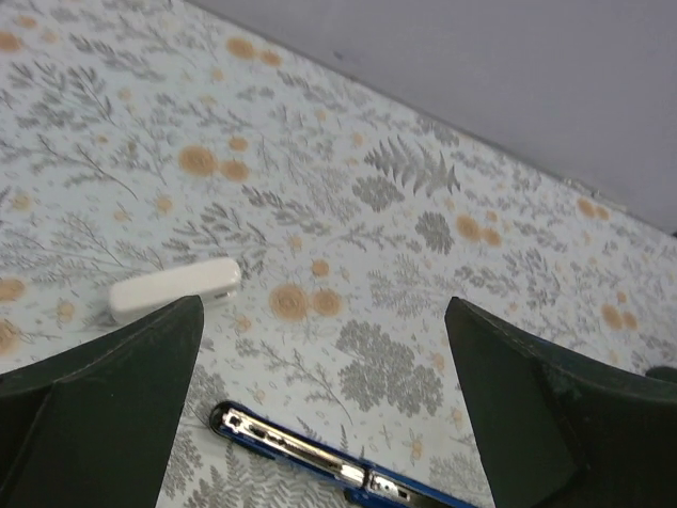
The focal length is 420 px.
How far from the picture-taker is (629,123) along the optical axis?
0.652 meters

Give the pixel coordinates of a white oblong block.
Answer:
(175, 290)

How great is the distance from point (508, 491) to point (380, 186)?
46.3 cm

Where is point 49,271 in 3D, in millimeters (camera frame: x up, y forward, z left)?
(-15, 340, 240)

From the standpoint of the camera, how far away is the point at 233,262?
0.357 m

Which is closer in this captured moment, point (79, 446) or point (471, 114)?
point (79, 446)

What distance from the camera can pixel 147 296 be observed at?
1.062ft

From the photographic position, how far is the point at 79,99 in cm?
42.0

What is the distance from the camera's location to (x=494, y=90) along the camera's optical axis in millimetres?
636

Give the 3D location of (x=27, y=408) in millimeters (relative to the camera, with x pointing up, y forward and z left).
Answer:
(-24, 63, 48)

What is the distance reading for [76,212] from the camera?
36.9 centimetres

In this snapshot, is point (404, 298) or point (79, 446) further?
point (404, 298)

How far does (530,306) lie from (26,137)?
0.600 m

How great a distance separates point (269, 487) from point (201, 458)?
6.1cm

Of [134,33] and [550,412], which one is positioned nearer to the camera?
[550,412]

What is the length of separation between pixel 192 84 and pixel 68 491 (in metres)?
0.496

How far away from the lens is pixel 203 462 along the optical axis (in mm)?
325

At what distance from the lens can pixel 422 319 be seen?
0.474m
